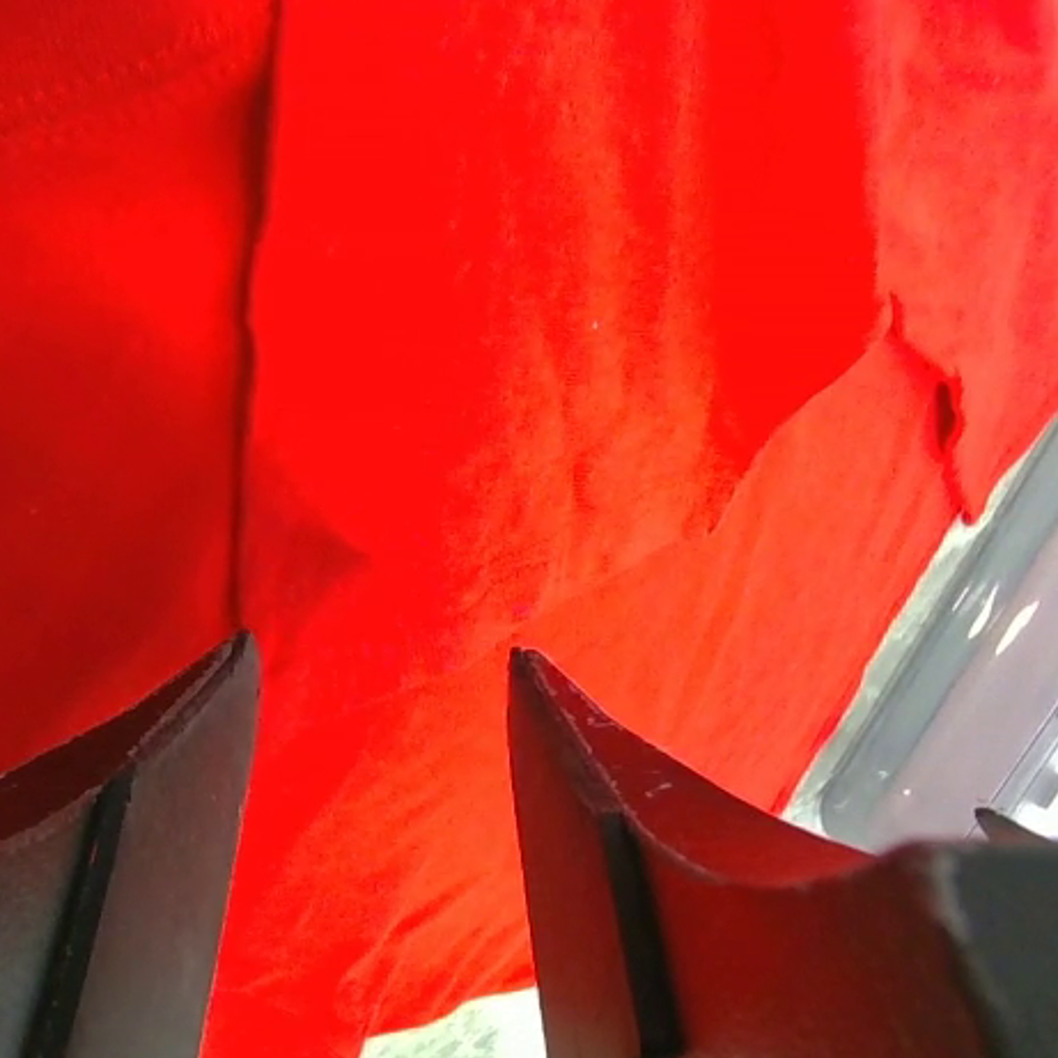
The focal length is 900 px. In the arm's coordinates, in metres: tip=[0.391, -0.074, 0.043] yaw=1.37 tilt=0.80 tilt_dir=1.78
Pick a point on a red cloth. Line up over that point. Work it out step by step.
Red cloth: pixel (662, 310)
Where the gripper would land: (290, 596)
Offset right in the picture ≈ 0.099 m
Offset up in the picture ≈ 0.032 m
Picture right, in the arm's axes = (cos(yaw), sin(yaw)) = (cos(1.37), sin(1.37)) = (0.199, 0.980)
Picture up, in the arm's axes = (-sin(yaw), cos(yaw)) = (-0.980, 0.199)
Move = offset right × picture right + offset up × picture up = 0.099 × (0.199, 0.980) + 0.032 × (-0.980, 0.199) = (-0.012, 0.103) m
New position = tip + move = (0.391, -0.074) + (-0.012, 0.103) = (0.379, 0.029) m
Length of the move = √((-0.012)² + 0.103²) = 0.104 m
Lined up before the move (within 0.02 m)? 0.104 ≥ 0.02, so no
